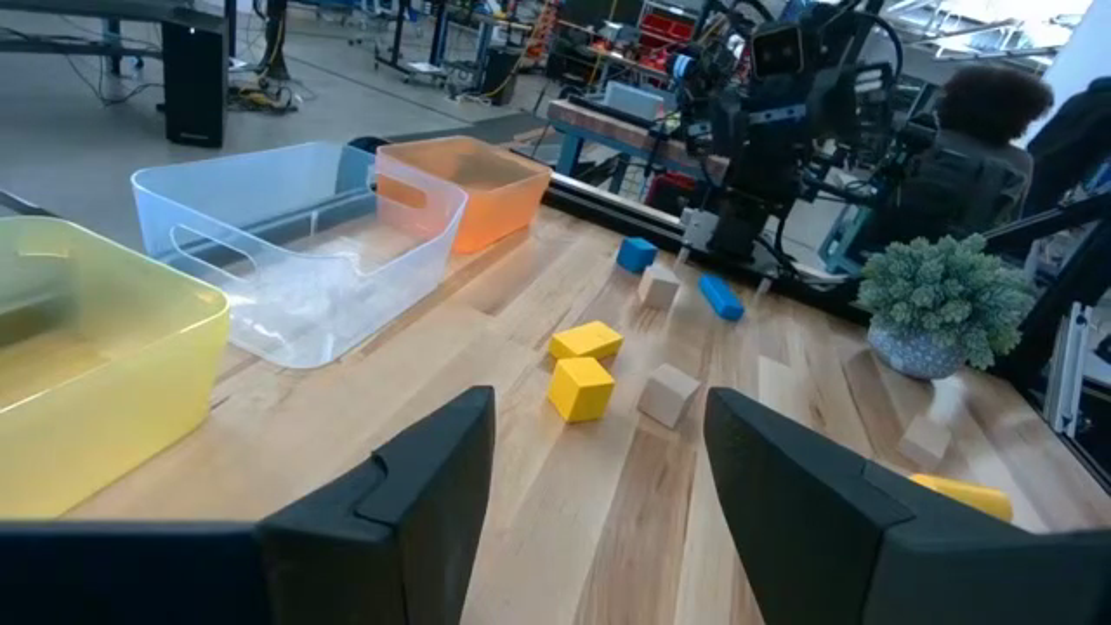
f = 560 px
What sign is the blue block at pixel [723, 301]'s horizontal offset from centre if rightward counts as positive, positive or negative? positive
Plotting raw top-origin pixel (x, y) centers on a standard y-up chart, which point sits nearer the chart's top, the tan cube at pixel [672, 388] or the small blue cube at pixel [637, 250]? the tan cube
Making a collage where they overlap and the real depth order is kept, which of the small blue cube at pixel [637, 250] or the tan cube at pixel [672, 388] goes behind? the small blue cube
